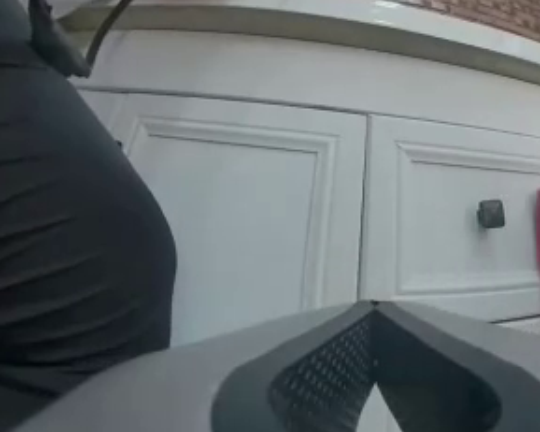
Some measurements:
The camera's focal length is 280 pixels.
Looking at this photo, what's the depth of the drawer knob at (488,216)? 22.7 cm
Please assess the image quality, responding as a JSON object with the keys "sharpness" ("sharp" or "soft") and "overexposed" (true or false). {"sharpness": "soft", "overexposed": false}
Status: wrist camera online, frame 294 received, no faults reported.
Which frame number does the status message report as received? Frame 294
Can you measure the drawer knob at (488,216) to the spot at pixel (484,365)? 24.1 cm
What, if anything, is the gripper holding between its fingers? The gripper does not appear to be holding anything.
Okay, the spot at pixel (449,401) versus the spot at pixel (172,58): which one's closer to the camera? the spot at pixel (449,401)
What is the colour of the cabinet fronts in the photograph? White or pale grey
Range to the spot at pixel (466,139)? 25.5 cm
